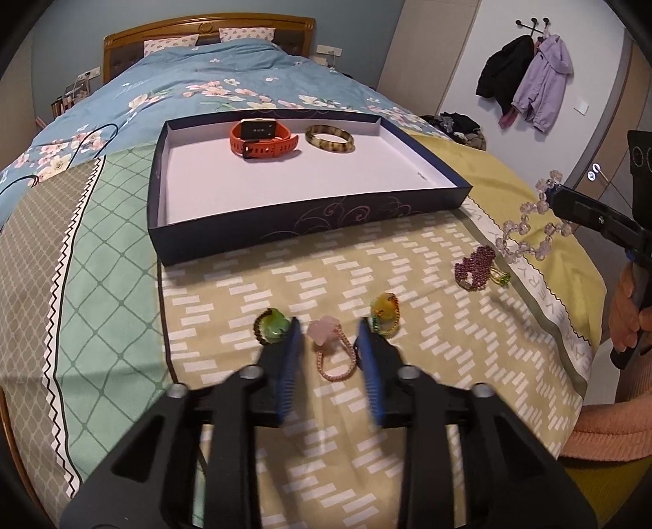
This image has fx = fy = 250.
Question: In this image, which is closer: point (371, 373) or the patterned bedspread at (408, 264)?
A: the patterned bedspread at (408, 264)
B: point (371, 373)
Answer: B

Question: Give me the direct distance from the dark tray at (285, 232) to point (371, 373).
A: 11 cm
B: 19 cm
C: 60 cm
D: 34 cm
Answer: A

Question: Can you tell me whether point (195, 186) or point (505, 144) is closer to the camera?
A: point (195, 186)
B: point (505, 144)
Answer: A

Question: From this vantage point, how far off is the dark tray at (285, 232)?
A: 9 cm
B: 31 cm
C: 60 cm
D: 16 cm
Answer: D

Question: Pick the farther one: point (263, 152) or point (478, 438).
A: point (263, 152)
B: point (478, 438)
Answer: A

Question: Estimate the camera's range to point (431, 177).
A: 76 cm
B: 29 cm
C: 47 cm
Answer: B

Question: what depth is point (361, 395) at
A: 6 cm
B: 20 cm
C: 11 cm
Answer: C

